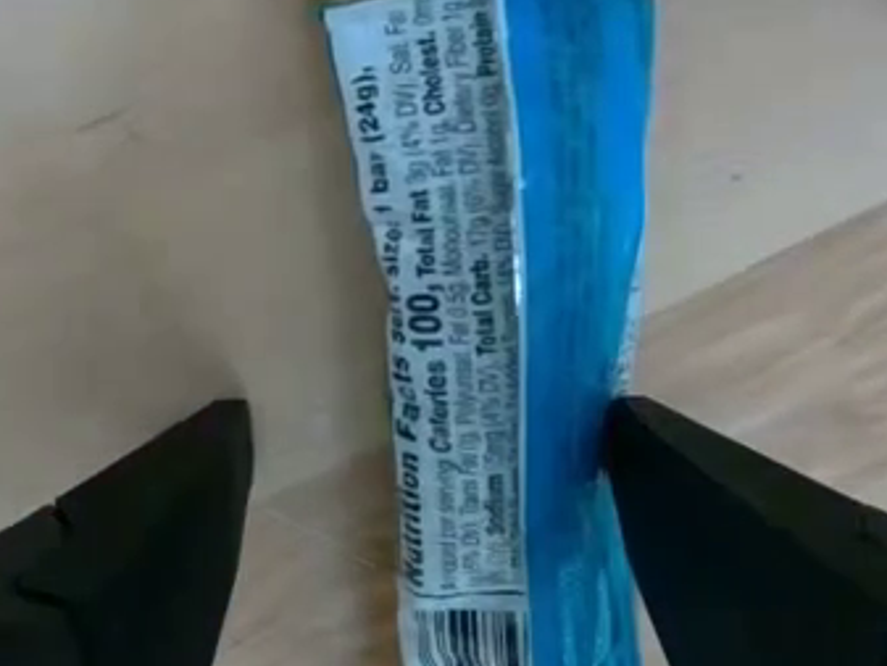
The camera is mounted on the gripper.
teleop check: sideways distance from claw to the light blue granola bar near (504, 311)?
Right by 0.6cm.
How far back from the lens is the light blue granola bar near (504, 311)?
~9.2cm.
